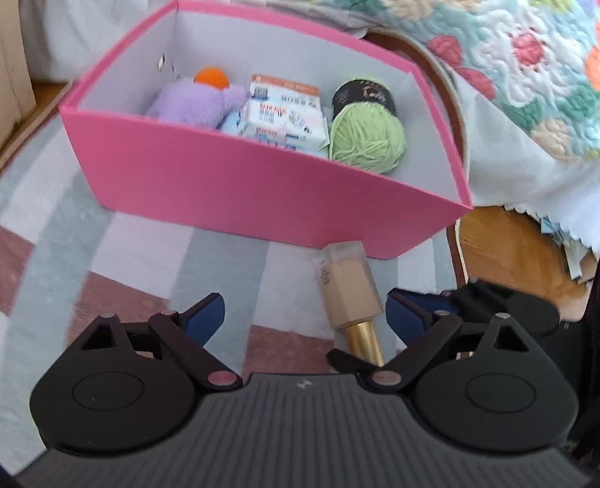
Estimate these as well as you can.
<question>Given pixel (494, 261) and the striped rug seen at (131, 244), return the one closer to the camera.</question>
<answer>The striped rug seen at (131, 244)</answer>
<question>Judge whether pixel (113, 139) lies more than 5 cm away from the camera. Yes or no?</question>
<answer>Yes</answer>
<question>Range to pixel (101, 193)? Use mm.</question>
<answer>Approximately 173 mm</answer>
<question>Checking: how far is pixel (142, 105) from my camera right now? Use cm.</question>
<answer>Approximately 22.7 cm</answer>
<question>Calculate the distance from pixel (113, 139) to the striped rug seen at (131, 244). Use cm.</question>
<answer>Approximately 9.2 cm</answer>
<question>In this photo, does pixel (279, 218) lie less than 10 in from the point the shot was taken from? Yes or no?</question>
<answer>Yes</answer>
